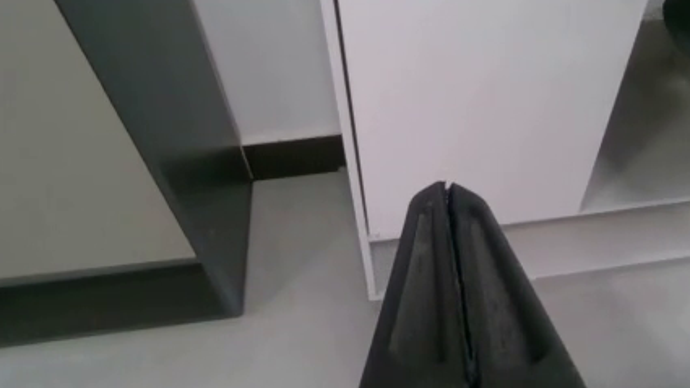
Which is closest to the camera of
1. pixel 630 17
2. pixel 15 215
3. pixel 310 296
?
pixel 630 17

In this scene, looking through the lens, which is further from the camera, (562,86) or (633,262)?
(633,262)

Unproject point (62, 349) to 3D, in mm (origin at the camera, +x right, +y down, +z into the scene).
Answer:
(-253, 142, 498)

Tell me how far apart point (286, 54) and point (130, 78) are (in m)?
0.21

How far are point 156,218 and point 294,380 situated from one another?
0.18 m

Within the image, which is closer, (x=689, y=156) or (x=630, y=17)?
(x=630, y=17)

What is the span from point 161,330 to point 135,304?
0.109 ft

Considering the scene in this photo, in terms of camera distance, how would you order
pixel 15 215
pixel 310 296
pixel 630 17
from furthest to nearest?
pixel 310 296, pixel 15 215, pixel 630 17

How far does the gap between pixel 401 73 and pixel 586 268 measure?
0.955 ft

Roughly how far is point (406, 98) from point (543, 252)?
24.2cm

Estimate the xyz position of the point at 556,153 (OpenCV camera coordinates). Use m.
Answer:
(0.148, -0.028, 0.357)

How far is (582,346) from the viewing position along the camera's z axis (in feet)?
1.44

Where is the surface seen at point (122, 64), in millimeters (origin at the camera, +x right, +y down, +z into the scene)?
(-126, -74, 323)

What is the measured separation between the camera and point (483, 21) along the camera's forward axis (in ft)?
0.93

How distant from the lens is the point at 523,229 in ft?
1.55

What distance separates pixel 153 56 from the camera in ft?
1.23

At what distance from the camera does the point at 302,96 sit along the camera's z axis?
54.6 cm

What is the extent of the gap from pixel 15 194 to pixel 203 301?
183 mm

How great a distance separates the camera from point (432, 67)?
0.996ft

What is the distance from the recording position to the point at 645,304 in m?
0.46

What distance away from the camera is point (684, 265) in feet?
1.57

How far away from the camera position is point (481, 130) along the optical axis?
33.9 centimetres

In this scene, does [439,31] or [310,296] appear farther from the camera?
[310,296]
